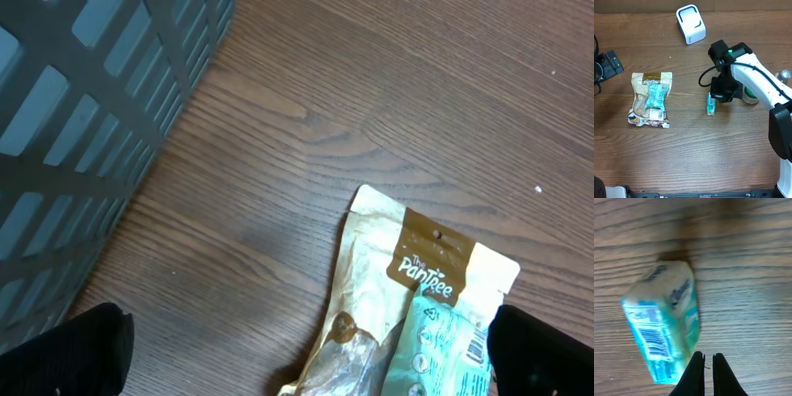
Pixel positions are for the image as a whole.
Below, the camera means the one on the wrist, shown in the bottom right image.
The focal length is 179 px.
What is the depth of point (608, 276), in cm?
14.0
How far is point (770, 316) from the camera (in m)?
0.151
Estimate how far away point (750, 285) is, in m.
0.137
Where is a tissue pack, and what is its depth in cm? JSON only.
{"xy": [663, 336], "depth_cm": 9.8}
